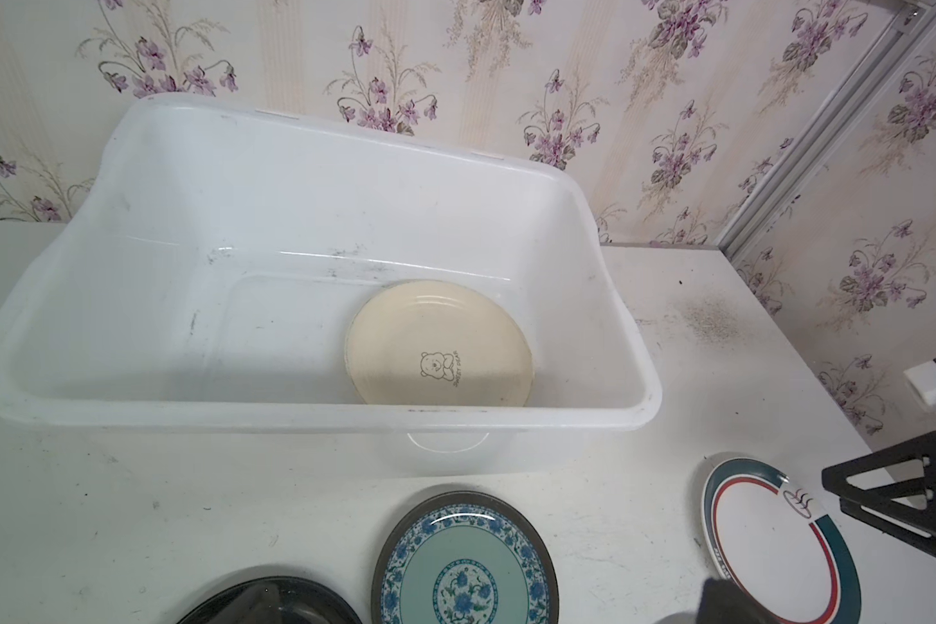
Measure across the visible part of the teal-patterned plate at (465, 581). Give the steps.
Physical size ~ 14.8 cm
Edges: (371, 604), (558, 604)
Apparent size = 558 - 371 = 187 px
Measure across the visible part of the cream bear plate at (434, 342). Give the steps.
Physical size ~ 19.3 cm
Edges: (346, 341), (526, 344)
Apparent size = sqrt((526 - 346)**2 + (344 - 341)**2) = 180 px
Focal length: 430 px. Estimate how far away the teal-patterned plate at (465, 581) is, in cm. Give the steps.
Distance from the camera = focal length * physical size / apparent size = 430 * 14.8 / 187 = 34.0 cm
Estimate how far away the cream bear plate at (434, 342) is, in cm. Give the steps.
Distance from the camera = focal length * physical size / apparent size = 430 * 19.3 / 180 = 46.1 cm
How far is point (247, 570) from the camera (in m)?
0.324
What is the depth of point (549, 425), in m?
0.294
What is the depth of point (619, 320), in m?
0.379
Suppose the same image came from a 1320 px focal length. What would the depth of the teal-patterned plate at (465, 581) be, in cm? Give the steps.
Distance from the camera = focal length * physical size / apparent size = 1320 * 14.8 / 187 = 104.5 cm
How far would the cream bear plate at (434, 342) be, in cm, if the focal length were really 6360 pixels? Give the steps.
Distance from the camera = focal length * physical size / apparent size = 6360 * 19.3 / 180 = 681.9 cm
